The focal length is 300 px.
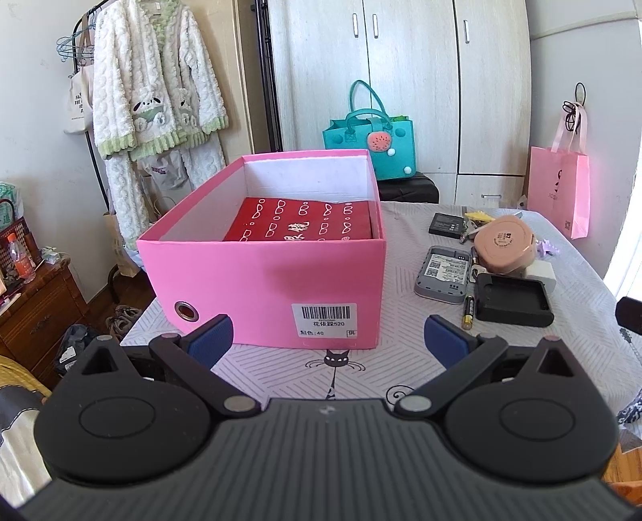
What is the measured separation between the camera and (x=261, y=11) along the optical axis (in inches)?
38.16

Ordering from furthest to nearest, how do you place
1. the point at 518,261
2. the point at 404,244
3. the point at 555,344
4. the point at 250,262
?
the point at 404,244 > the point at 518,261 > the point at 250,262 > the point at 555,344

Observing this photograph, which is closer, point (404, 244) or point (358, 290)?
point (358, 290)

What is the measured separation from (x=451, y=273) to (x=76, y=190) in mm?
1578

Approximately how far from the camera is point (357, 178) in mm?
458

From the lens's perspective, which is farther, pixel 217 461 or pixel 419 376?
pixel 419 376

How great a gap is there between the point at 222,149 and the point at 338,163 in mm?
1004

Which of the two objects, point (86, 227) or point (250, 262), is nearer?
point (250, 262)

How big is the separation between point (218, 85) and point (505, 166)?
1277 mm

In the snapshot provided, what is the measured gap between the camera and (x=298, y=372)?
0.23 metres

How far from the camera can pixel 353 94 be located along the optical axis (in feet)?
3.31

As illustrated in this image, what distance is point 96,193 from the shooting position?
1.20m

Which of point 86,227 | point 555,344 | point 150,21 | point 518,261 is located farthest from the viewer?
point 86,227

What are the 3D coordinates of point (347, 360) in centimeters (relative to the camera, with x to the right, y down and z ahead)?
(1.9, 9.5, 23.9)

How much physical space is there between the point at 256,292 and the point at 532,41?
1.43m

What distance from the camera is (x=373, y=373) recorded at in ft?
0.74

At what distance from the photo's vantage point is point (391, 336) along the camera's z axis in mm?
259

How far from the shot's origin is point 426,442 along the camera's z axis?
0.154 feet

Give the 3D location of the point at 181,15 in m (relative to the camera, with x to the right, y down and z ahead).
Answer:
(-0.556, -0.906, 0.803)

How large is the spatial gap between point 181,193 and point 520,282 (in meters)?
1.50

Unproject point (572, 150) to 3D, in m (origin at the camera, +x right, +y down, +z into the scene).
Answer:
(0.799, -0.314, 0.679)

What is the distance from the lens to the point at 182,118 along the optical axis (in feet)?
3.09

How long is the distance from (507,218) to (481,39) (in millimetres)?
987
